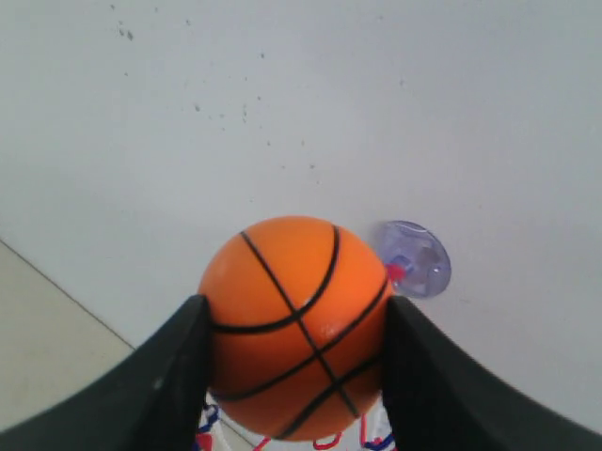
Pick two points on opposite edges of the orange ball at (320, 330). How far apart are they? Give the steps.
Real size ≈ 4.0 cm
Opposite edges: (211, 318), (382, 338)
Size in pixels = sqrt((382 - 211)^2 + (338 - 318)^2) = 172 px
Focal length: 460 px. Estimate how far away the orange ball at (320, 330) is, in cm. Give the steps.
Distance = focal length * real size / size in pixels = 460 * 4.0 / 172 = 10.7 cm
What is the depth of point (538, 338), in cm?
20.2
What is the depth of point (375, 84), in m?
0.199
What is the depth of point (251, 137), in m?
0.257
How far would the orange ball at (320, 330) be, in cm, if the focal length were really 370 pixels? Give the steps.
Distance = focal length * real size / size in pixels = 370 * 4.0 / 172 = 8.6 cm
